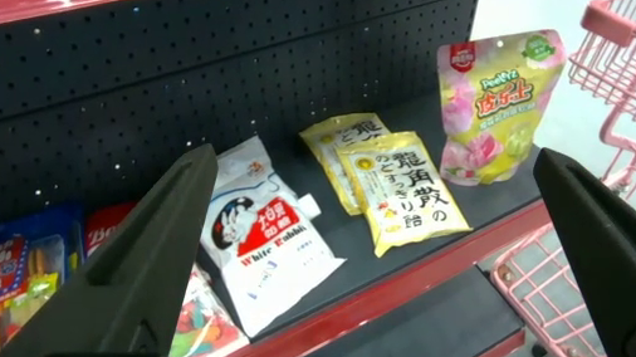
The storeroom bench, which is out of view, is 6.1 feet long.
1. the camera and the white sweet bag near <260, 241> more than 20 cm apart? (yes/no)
yes
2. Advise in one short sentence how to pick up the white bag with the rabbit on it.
Grip it gently by an edge so the soft packaging doesn't tear.
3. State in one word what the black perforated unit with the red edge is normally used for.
Display
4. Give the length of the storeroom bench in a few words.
6.1 feet
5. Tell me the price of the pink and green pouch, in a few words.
Can't tell from the photo.
